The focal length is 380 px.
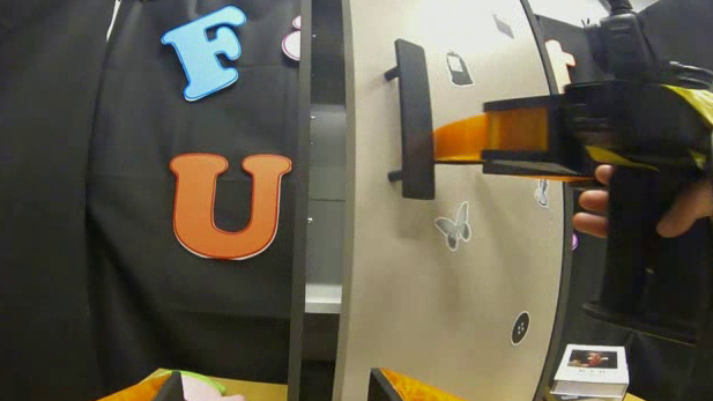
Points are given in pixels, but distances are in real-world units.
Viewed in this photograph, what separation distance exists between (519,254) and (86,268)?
950 mm

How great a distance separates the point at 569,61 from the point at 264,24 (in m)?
1.016

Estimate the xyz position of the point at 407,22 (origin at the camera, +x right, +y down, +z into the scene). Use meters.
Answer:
(0.054, -0.184, 0.304)

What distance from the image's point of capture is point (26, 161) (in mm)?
603

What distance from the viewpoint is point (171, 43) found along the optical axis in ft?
3.085

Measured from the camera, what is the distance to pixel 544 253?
0.420m

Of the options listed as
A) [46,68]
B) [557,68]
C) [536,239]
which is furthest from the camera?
[557,68]

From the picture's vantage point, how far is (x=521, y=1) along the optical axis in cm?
48.0

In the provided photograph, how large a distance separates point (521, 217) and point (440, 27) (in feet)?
0.796

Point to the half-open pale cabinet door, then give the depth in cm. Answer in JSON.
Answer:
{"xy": [451, 258], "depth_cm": 31.0}

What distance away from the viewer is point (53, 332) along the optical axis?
61.4 centimetres

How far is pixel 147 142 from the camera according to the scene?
0.860m

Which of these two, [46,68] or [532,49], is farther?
[46,68]

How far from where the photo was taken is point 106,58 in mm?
868

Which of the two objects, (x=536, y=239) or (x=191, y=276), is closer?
(x=536, y=239)

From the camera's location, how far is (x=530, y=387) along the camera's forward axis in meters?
0.414

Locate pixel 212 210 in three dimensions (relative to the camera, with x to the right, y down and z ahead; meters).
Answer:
(-0.350, 0.028, 0.850)

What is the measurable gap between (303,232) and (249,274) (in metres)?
0.478
